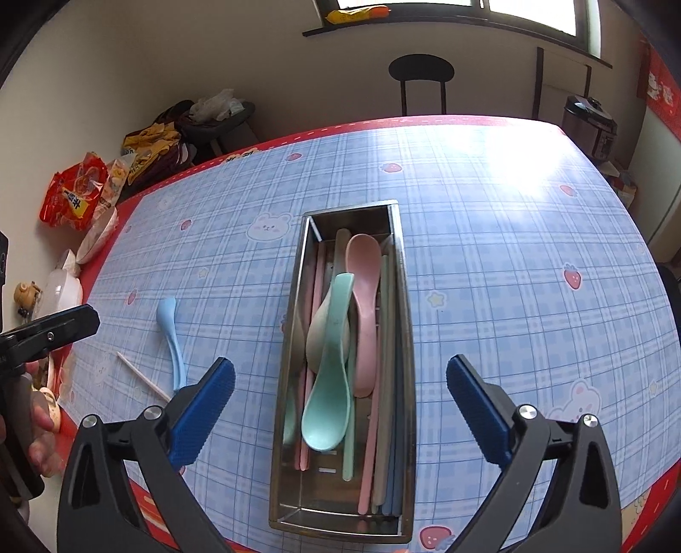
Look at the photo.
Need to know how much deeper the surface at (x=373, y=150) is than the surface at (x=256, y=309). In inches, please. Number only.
4.2

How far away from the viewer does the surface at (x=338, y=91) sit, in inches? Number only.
36.6

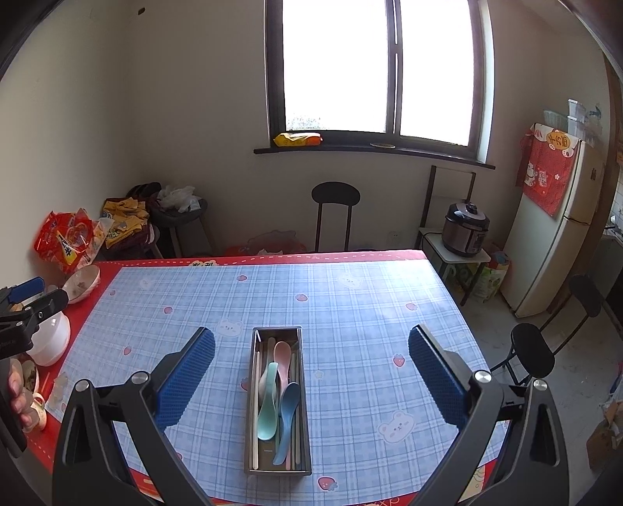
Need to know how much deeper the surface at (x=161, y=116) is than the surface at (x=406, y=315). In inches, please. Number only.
18.9

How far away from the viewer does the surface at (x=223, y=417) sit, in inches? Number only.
13.2

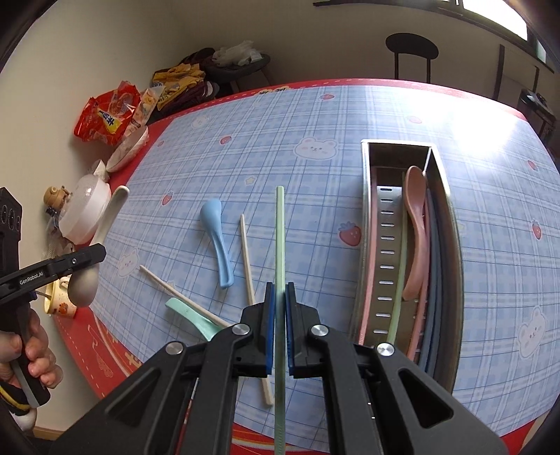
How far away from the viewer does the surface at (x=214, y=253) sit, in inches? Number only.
10.5

